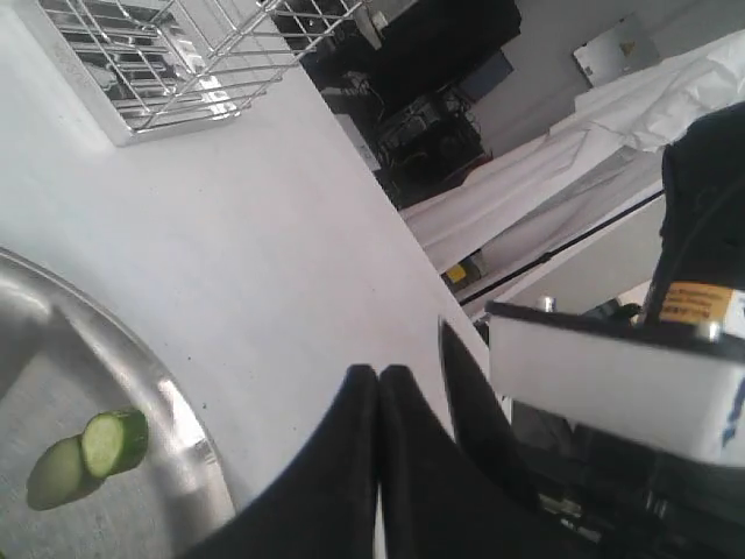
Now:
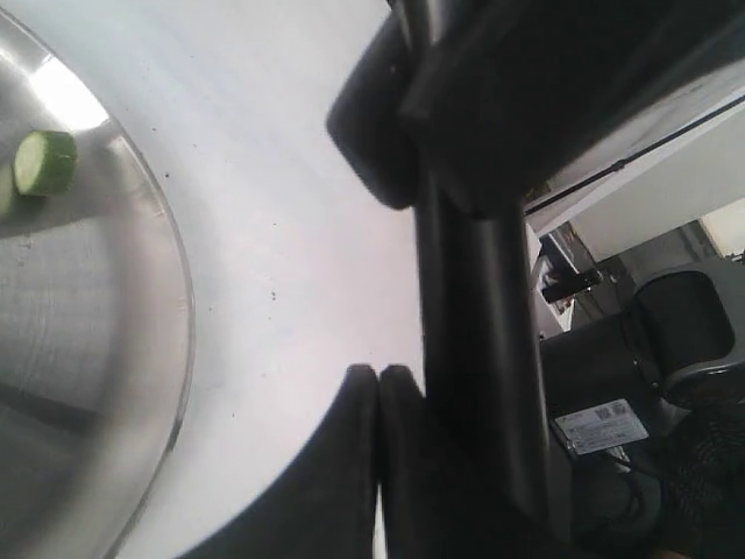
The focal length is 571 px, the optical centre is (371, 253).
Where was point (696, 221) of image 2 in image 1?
[614, 300]
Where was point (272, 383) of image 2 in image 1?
out of view
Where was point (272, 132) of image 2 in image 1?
[283, 323]
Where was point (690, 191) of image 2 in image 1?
[606, 272]
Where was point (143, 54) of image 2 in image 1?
[175, 276]
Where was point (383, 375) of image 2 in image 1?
on the gripper
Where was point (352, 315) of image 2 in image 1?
hidden
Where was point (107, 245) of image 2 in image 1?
[166, 507]
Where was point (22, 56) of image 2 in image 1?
[83, 320]
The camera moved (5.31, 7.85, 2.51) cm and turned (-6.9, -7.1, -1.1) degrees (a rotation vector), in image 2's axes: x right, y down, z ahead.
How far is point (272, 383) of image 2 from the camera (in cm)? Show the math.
In image 1: out of view, so can't triangulate
Estimated depth ~ 27.8 cm
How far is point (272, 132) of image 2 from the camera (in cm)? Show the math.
In image 1: (283, 323)
Lens distortion: small
Corrected for the turn = (283, 323) rotated by (6.9, 7.1, 1.1) degrees = (354, 252)
Shift in y = 252 - 132 = 120 px
Pixels from centre = 252 - 253 = -1 px
Depth = (focal length * move down - pixels from centre * move ahead) / shift = (571 * 7.85 - (-1) * 2.51) / 120 = (4482.35 - (-2.51)) / 120 = 4484.86 / 120 = 37.4 cm
